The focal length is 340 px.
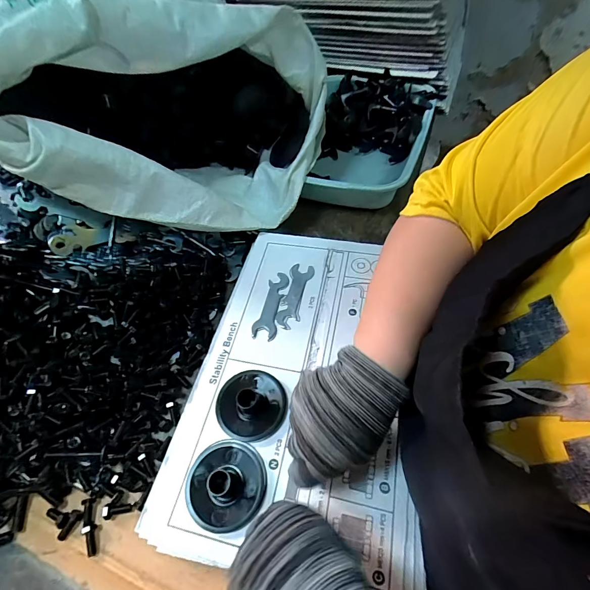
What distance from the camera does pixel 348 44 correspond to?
65.2cm

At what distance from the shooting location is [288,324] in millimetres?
403

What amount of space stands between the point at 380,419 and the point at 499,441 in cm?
9.3

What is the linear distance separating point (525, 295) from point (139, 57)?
0.465 meters

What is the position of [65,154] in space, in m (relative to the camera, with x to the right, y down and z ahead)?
(-0.241, -0.148, 0.353)

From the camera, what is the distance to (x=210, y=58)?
428 mm

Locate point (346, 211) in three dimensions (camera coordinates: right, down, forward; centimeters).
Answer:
(8.3, -13.5, 54.2)

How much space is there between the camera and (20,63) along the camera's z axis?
0.334m

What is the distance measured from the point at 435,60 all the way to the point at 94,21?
1.819ft

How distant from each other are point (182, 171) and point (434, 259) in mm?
456

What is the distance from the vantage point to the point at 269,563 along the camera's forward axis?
199mm

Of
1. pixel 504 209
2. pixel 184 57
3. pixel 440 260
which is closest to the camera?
pixel 504 209

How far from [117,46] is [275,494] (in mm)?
497

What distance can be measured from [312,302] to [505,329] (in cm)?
24.0

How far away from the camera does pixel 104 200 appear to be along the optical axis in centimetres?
40.6

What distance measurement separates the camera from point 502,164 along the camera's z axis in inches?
9.36

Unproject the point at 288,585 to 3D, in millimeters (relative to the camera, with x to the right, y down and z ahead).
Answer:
(-4, 163, 189)

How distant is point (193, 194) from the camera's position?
1.421 ft

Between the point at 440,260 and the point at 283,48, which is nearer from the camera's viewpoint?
the point at 440,260

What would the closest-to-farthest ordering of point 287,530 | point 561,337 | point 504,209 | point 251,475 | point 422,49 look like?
point 561,337, point 287,530, point 504,209, point 251,475, point 422,49

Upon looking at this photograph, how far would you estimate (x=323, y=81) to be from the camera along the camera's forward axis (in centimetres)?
49.8

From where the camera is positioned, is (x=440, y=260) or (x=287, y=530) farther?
(x=440, y=260)

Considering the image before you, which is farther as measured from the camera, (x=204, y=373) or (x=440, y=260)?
(x=204, y=373)
